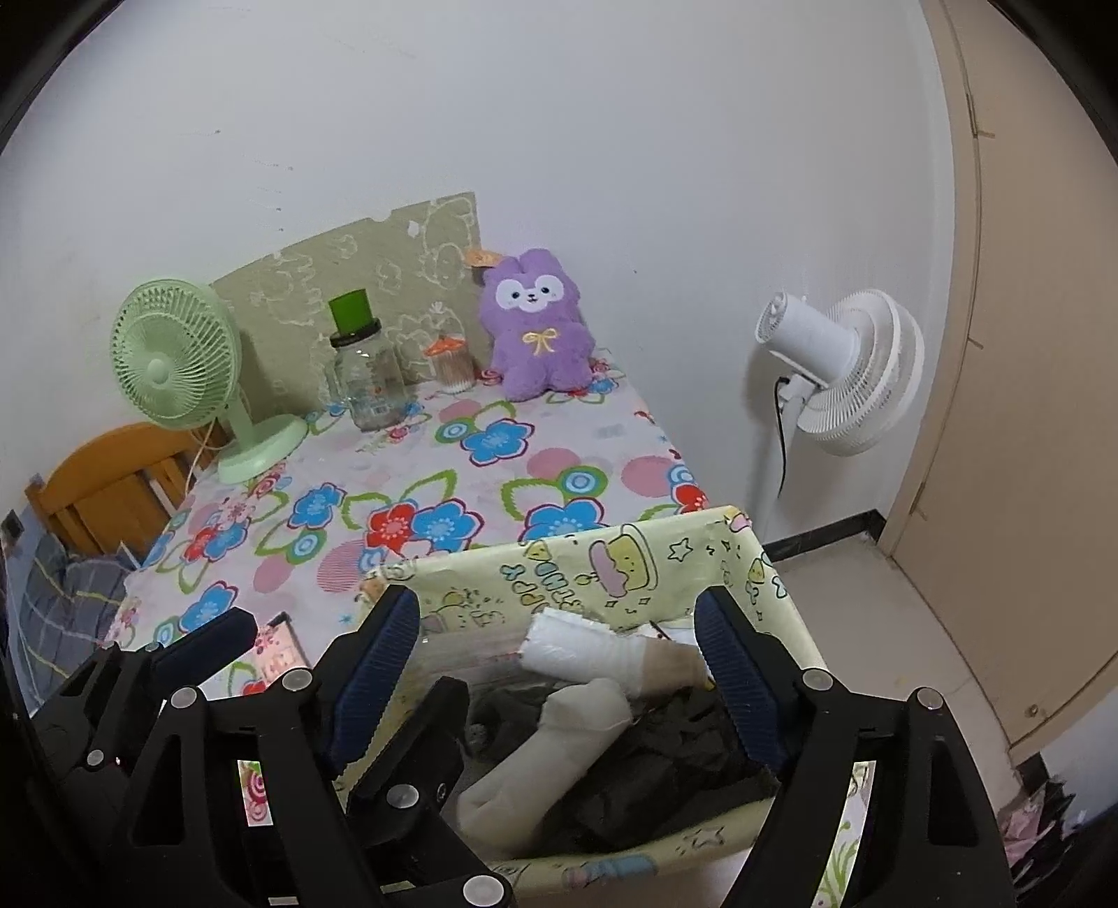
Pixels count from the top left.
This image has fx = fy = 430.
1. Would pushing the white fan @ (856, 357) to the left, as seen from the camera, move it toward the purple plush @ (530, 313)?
yes
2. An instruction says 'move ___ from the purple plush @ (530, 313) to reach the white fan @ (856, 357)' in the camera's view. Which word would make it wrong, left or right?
left
